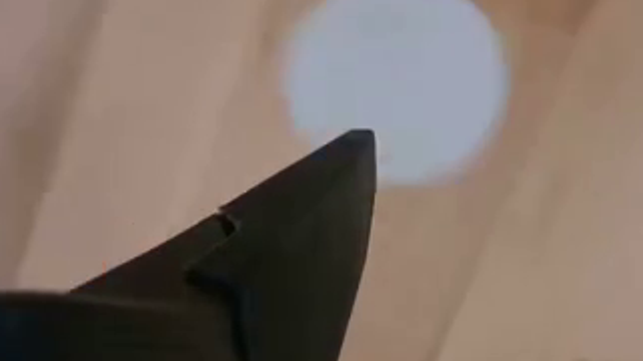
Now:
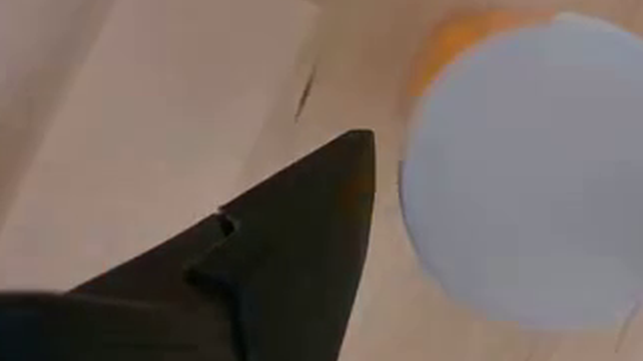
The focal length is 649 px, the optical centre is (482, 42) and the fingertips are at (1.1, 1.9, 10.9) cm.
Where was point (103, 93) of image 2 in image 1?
[112, 70]
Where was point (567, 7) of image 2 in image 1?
out of view
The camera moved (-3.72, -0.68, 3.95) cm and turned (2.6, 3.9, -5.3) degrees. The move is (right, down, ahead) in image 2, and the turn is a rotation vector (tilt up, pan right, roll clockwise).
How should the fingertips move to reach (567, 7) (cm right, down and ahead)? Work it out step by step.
Same point in image 1: out of view, so can't triangulate
Depth ~ 15.0 cm
Right of the camera = (x - centre x) * depth / focal length = (567 - 482) * 15.0 / 649 = 2.0 cm
Down from the camera = (y - centre y) * depth / focal length = (7 - 42) * 15.0 / 649 = -0.8 cm
From the fingertips = (right, down, depth) - fingertips = (2.0, -0.8, 15.0) - (1.1, 1.9, 10.9) = (0.9, -2.7, 4.1) cm
Between the fingers? no
